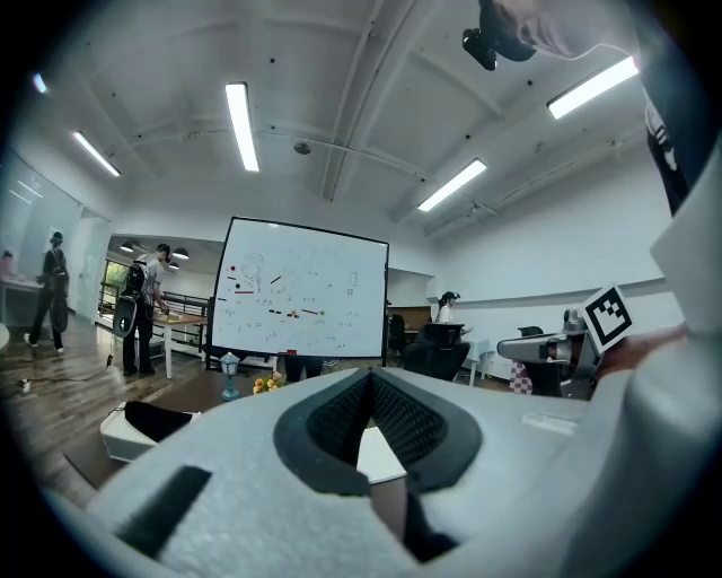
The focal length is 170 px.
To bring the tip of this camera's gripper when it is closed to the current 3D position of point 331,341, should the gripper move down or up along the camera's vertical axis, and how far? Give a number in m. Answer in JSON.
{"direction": "down", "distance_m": 0.312}

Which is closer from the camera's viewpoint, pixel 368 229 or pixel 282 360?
pixel 282 360

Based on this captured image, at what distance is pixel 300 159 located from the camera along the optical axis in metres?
2.42

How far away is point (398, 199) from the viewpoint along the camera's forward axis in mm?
3210

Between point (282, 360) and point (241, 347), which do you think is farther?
point (282, 360)

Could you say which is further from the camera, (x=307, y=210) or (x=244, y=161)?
(x=307, y=210)

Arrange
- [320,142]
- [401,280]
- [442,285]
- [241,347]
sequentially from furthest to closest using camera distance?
[401,280] → [442,285] → [320,142] → [241,347]

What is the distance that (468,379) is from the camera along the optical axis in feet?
8.26

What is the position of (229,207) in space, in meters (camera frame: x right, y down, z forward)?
(-2.547, -1.505, 2.520)

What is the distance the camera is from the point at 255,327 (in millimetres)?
952

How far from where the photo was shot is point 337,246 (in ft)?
3.93

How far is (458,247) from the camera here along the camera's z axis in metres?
3.45

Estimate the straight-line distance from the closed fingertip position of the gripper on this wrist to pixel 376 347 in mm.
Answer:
1153

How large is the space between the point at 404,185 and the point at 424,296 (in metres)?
2.78

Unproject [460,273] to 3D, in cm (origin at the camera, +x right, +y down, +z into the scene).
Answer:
(203.0, -28.5, 333.4)

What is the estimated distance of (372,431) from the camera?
44.9 centimetres

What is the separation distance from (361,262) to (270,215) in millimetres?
2602

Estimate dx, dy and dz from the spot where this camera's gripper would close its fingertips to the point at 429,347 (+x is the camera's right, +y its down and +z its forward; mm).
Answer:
(402, 331, 908)

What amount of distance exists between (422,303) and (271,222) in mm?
4132

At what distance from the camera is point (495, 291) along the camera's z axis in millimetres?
2585

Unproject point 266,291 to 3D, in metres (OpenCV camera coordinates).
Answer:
(-0.633, 0.030, 1.004)

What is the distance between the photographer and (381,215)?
142.36 inches

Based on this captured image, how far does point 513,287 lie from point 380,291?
100.38 inches

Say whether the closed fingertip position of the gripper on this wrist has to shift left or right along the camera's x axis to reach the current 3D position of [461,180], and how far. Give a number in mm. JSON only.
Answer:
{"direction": "right", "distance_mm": 1204}

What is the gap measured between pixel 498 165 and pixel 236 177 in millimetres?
4659

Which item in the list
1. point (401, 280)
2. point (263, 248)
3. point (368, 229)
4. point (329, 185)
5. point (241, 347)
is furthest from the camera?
point (401, 280)

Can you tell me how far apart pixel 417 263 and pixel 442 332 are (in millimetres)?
2988
